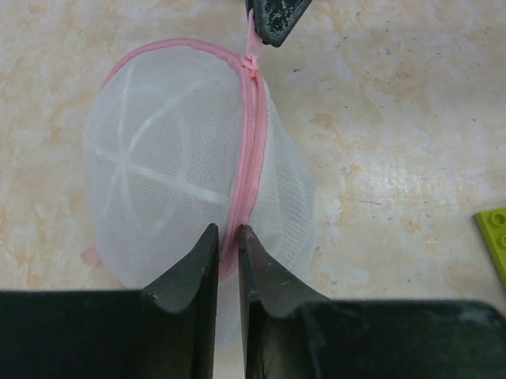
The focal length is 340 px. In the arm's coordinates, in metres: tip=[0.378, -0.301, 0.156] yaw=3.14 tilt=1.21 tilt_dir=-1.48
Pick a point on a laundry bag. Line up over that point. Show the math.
Laundry bag: at (194, 162)
Where the gripper would land: (229, 233)
Offset right in the picture ≈ -0.016 m
Offset up in the picture ≈ 0.034 m
Picture right, in the arm's axes = (cos(yaw), sin(yaw)) = (cos(3.14), sin(3.14)) = (-1.000, 0.002)
Picture up, in the arm's axes = (-sin(yaw), cos(yaw)) = (-0.002, -1.000)
Move = offset right * picture right + offset up * picture up = -0.016 * (-1.000, 0.002) + 0.034 * (-0.002, -1.000) = (0.016, -0.034) m
New position = tip + move = (0.378, -0.301) + (0.016, -0.034) = (0.394, -0.335) m
Length of the move = sqrt(0.016^2 + (-0.034)^2) = 0.038 m
Already lined up (within 0.02 m)? 0.038 >= 0.02, so no
